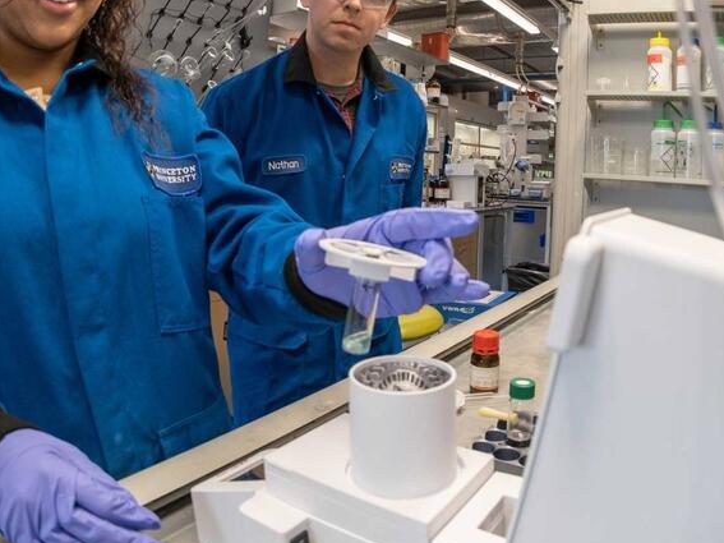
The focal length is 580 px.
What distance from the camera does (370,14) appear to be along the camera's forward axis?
5.06 feet

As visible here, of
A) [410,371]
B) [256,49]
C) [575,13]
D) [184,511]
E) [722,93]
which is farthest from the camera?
[256,49]

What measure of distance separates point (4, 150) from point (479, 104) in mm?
9431

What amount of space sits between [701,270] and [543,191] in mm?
5483

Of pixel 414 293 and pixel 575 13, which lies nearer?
pixel 414 293

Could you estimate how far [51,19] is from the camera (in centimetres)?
98

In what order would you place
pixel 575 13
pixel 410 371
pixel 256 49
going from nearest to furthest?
pixel 410 371
pixel 575 13
pixel 256 49

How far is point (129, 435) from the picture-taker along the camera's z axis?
1.03 m

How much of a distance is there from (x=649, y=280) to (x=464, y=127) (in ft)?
33.5

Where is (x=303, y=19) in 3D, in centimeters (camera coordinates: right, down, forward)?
(-47, -215, 494)

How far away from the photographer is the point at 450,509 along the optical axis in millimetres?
542

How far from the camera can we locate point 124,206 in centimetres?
100

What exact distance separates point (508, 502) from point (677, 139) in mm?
2332

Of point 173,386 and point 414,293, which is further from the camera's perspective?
point 173,386

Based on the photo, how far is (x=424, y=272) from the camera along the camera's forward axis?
2.68 feet

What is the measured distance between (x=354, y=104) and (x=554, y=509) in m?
1.47

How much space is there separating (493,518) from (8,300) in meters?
0.76

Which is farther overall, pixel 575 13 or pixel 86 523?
pixel 575 13

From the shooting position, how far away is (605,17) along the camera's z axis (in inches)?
97.6

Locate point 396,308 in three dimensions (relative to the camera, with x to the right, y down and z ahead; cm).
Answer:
(6, 6, 92)

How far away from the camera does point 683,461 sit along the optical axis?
0.35m

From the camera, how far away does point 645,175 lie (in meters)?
2.48

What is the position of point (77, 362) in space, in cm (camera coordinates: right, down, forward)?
(-41, 13, 99)
